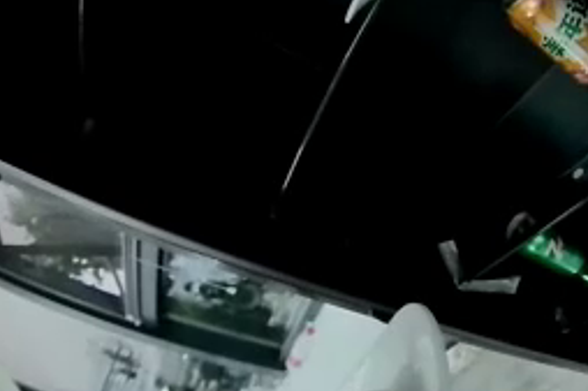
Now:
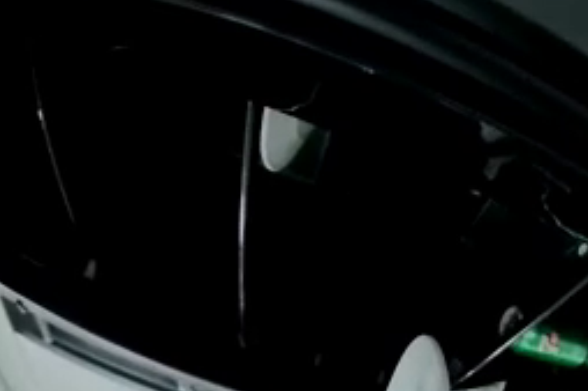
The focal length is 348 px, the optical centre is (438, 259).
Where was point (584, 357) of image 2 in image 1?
[578, 268]
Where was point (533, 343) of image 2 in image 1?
[540, 248]
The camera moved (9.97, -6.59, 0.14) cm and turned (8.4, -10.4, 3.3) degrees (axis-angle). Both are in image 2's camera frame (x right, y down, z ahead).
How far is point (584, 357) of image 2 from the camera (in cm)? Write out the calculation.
Same point in image 1: (578, 268)
Lens distortion: too large to triangulate
Depth ≈ 43.8 cm
